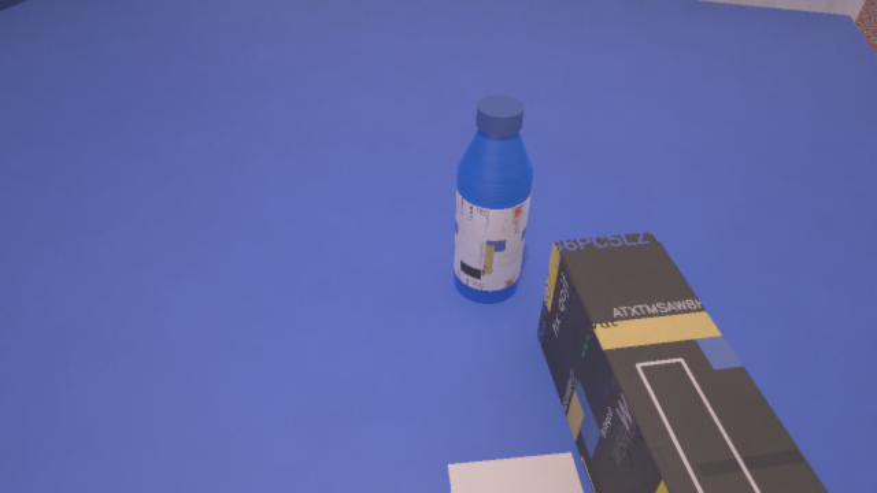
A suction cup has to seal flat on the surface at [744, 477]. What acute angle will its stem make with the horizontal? 90°
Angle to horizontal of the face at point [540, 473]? 0°
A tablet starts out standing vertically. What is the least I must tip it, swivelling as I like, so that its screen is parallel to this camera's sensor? 41°
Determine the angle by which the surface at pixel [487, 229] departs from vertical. 0°
